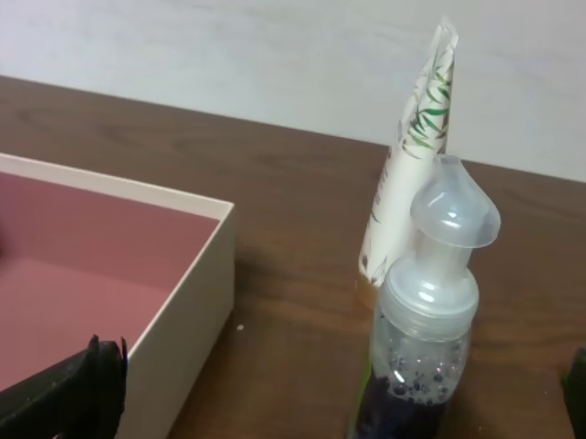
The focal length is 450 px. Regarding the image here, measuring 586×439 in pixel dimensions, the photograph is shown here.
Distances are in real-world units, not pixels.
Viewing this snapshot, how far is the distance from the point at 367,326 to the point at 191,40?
42.0 centimetres

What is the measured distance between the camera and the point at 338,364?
0.30 metres

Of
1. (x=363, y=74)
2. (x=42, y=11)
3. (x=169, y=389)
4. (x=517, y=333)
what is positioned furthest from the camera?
(x=42, y=11)

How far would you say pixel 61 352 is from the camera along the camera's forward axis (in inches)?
11.59

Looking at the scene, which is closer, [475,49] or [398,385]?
[398,385]

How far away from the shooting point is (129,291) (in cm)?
34.0

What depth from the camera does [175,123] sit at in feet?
1.93

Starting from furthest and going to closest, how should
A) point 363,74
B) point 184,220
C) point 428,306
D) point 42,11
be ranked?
point 42,11 → point 363,74 → point 184,220 → point 428,306

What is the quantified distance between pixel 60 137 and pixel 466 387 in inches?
19.30

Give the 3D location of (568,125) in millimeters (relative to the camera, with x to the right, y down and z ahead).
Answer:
(333, -114, 506)

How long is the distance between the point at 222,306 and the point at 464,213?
189 mm

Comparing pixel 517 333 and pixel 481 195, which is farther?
pixel 517 333

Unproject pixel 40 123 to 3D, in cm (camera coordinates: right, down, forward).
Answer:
(-29.1, -11.2, 55.8)

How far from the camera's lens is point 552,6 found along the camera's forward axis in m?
0.44

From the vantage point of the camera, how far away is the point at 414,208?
17.7 centimetres

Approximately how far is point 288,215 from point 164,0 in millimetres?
314

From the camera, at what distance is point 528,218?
0.47 metres

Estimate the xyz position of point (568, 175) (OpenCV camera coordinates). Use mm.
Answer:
(355, -57, 540)

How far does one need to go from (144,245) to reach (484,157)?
1.414ft

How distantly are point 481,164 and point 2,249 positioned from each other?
515mm

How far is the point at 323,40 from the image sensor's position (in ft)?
1.73

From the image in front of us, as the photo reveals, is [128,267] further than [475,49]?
No

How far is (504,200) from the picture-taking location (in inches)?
19.55
